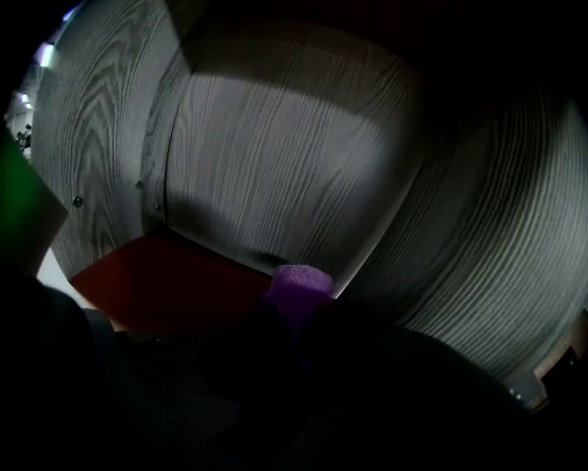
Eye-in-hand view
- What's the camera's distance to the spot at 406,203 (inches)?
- Roughly 3.9 in from the viewpoint.
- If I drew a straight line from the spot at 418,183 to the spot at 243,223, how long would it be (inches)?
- roughly 6.6 in
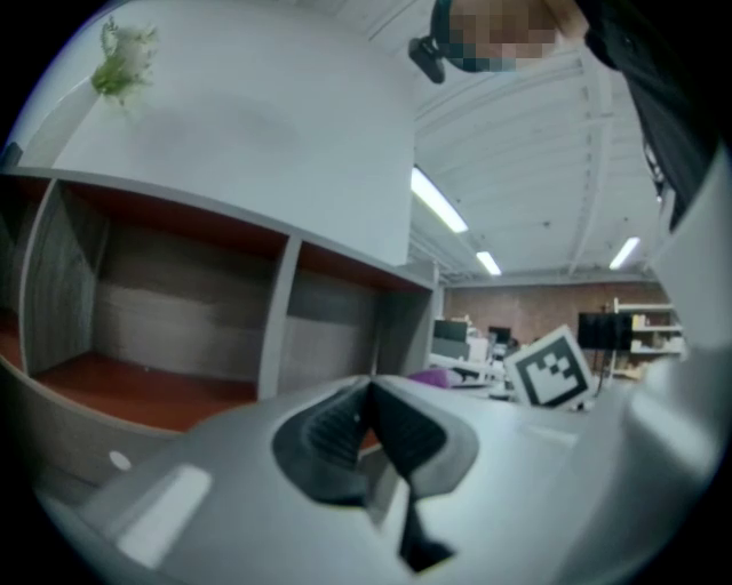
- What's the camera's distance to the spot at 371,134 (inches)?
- Roughly 16.4 in from the viewpoint.
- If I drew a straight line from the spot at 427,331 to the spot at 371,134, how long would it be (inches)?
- roughly 22.8 in
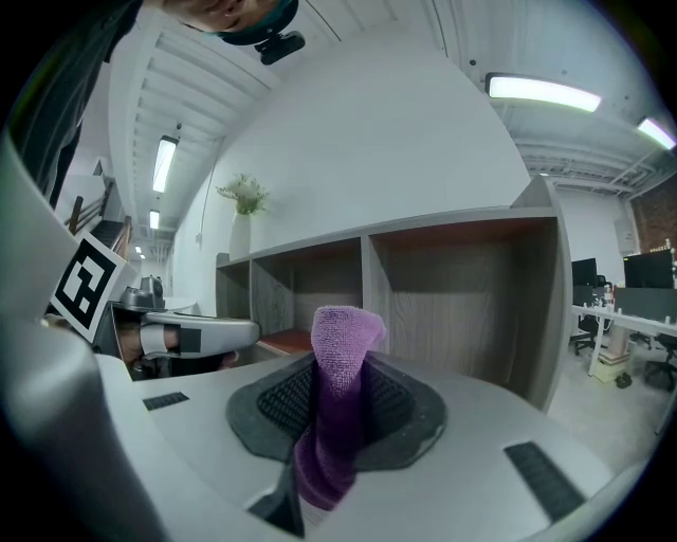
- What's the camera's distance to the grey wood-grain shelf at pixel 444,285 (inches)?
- Roughly 10.5 in from the viewpoint.
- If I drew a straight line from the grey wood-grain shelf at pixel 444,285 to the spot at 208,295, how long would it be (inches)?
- roughly 51.4 in
